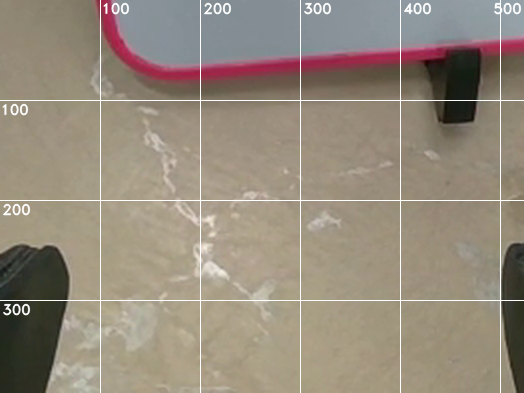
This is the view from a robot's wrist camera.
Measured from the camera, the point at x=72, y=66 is 36 cm away.
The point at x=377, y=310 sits 34 cm from the camera.
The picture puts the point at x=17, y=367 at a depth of 13 cm.
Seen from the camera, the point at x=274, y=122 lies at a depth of 35 cm.
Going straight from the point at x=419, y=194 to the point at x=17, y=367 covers 24 cm.
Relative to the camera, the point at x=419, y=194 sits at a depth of 34 cm.
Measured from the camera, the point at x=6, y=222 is 35 cm away.
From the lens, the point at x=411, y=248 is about 34 cm away.
